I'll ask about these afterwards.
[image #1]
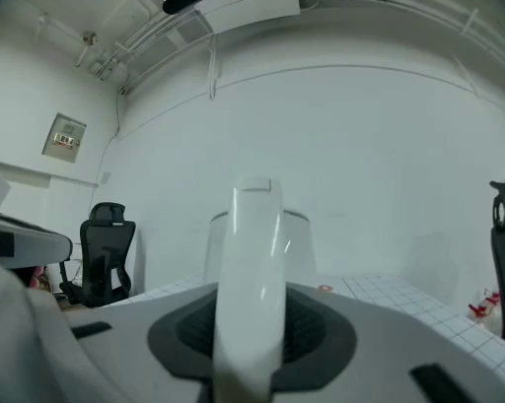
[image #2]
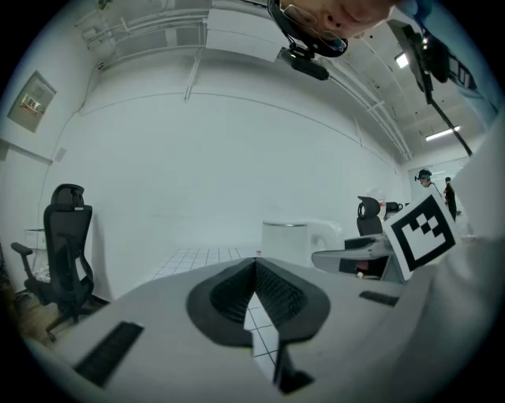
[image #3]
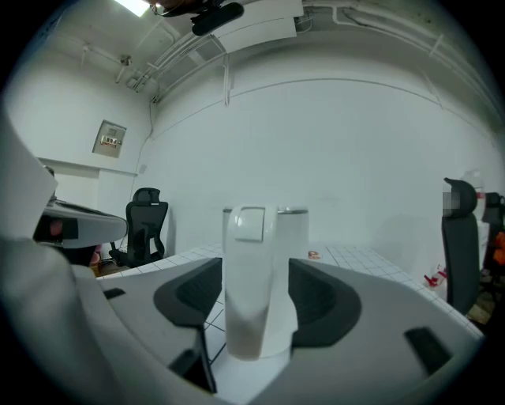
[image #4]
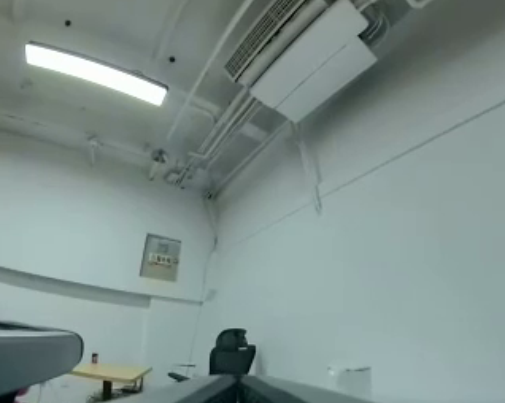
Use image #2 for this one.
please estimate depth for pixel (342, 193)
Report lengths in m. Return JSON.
{"result_m": 1.135}
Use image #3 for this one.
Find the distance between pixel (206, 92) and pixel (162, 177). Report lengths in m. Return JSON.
{"result_m": 1.149}
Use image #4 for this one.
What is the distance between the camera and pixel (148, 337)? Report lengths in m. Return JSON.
{"result_m": 2.122}
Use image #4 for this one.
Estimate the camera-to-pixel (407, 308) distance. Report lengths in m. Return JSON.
{"result_m": 0.849}
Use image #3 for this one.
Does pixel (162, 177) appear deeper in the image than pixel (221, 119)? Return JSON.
{"result": true}
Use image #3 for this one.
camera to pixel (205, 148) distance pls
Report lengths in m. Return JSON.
{"result_m": 1.014}
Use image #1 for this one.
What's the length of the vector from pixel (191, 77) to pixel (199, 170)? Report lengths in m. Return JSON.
{"result_m": 1.065}
